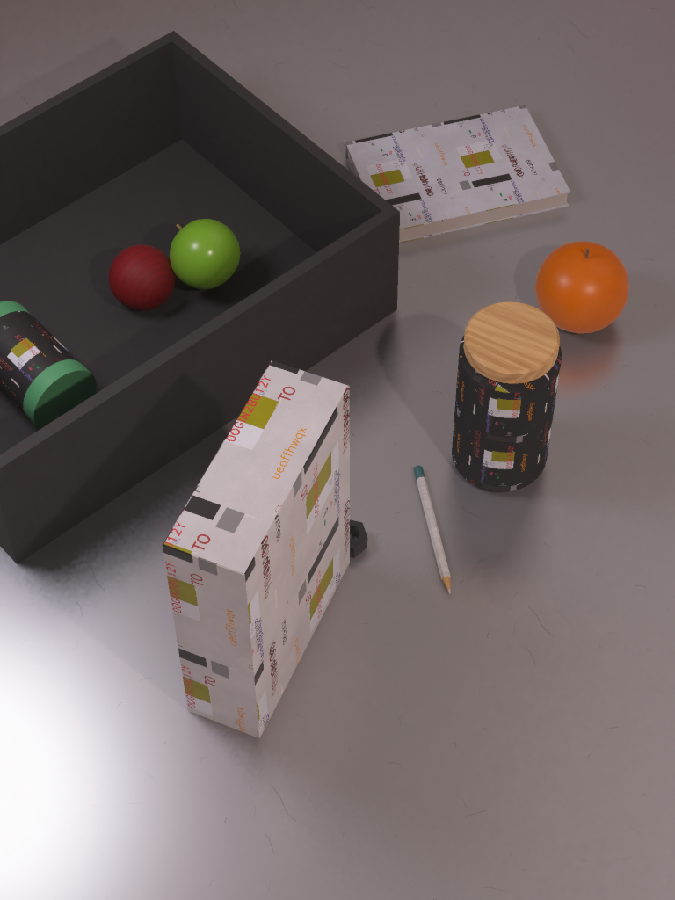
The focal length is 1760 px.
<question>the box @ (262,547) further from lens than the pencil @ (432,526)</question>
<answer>No.</answer>
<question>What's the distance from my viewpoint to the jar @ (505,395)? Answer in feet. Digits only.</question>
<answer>4.3</answer>
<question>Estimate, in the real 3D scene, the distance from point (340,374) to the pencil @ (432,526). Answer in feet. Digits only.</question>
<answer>0.6</answer>
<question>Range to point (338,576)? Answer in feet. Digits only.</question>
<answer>4.4</answer>
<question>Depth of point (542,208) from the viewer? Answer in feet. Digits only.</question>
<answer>5.3</answer>
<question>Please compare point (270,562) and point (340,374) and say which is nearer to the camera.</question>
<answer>point (270,562)</answer>
